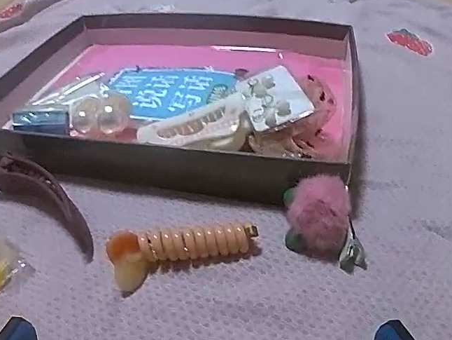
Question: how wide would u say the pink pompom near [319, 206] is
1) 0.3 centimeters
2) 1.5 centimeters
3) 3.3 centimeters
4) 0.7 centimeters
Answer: 3

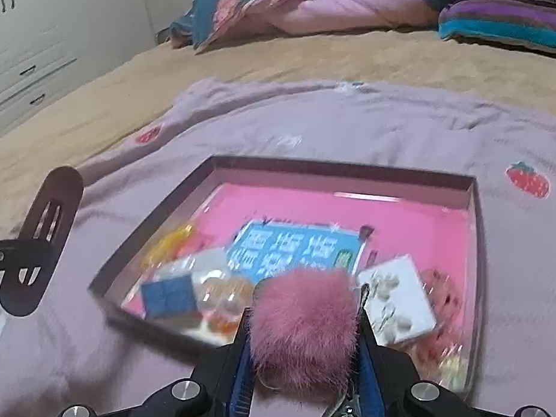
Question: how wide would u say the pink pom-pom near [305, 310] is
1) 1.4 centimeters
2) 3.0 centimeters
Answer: 2

